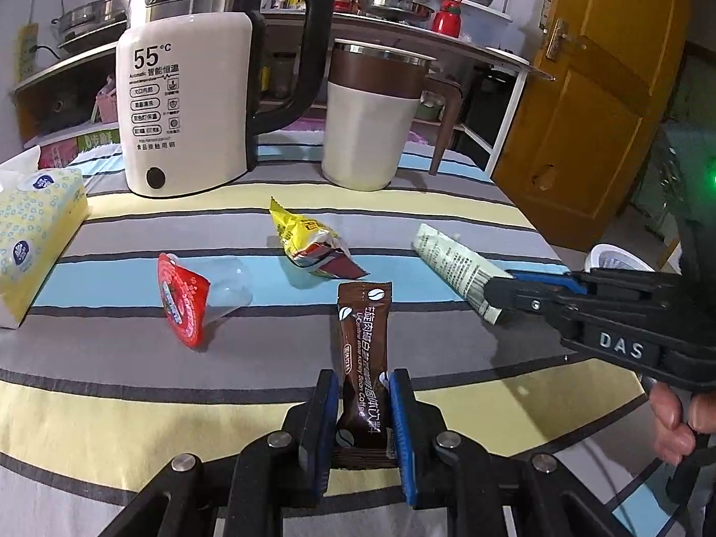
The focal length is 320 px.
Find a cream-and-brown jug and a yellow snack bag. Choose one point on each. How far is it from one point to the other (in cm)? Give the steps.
Cream-and-brown jug: pixel (370, 121), depth ≈ 23.3 cm
Yellow snack bag: pixel (308, 245), depth ≈ 16.6 cm
Gap across the image ≈ 12.1 cm
Depth gap = 23.3 - 16.6 = 6.7 cm
Distance = √(gap across the image² + depth gap²) = √(12.1² + 6.7²) = 13.8 cm
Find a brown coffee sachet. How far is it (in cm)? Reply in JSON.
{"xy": [363, 348], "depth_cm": 13.1}
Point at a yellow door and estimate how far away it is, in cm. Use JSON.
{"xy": [602, 90], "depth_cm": 79.4}
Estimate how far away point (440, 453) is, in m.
0.075
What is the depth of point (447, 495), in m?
0.066
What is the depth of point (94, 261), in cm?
16.6
